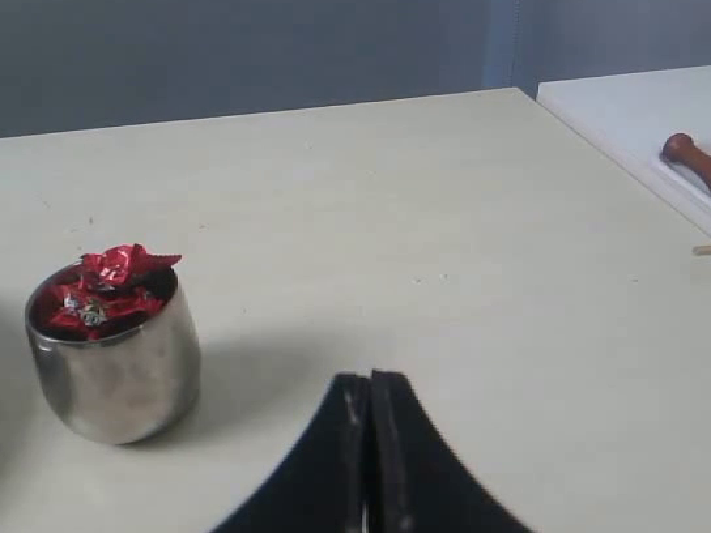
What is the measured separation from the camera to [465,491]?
3.11 inches

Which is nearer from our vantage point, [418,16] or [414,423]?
[414,423]

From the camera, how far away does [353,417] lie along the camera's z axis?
0.319 feet

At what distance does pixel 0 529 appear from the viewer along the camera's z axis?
0.961 feet

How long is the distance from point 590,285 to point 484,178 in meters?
0.15

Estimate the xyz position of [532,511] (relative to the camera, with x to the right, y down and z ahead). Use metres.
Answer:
(0.080, 0.111, 0.296)

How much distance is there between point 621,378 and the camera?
35.9 centimetres

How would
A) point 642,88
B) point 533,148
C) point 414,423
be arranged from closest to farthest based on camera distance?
1. point 414,423
2. point 533,148
3. point 642,88

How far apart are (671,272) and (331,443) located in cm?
40.9

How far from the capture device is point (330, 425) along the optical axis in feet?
0.31

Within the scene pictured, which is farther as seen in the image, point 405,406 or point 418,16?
point 418,16

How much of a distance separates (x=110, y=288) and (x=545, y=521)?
0.740 ft

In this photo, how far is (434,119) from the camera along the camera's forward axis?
0.64m

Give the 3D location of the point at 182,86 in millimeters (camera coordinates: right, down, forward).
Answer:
(-234, -243, 876)

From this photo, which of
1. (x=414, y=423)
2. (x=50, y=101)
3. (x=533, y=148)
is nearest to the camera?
(x=414, y=423)

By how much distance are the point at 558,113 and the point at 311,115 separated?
25.7 centimetres

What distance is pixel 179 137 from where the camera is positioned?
61.0cm

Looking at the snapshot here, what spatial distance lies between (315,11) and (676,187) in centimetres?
54.1

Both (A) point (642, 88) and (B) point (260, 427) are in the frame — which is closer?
(B) point (260, 427)

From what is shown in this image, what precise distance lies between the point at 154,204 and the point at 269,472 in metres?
0.27

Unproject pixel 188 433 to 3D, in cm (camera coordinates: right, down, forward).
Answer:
(-8.4, 8.4, 33.3)

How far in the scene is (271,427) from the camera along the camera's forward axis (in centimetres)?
33.4

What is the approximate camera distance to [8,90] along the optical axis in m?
0.84
